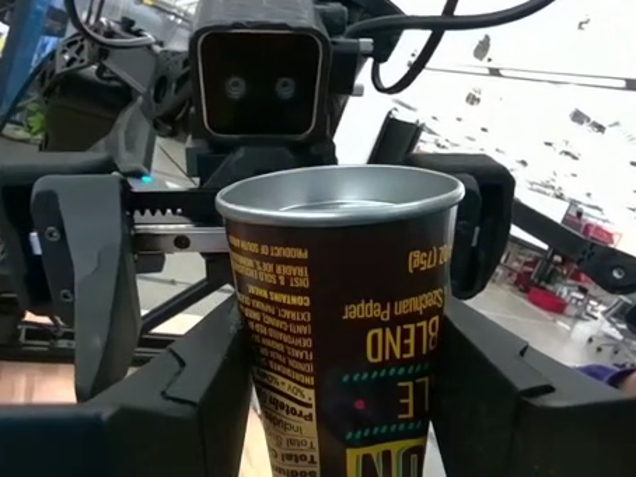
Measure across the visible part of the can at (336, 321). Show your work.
True size: about 3.7 cm
Edge pixels: (244, 321), (440, 321)
Size in pixels = 440 - 244 = 196 px
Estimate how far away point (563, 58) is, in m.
3.63
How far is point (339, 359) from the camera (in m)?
0.08
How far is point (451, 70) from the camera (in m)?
4.41
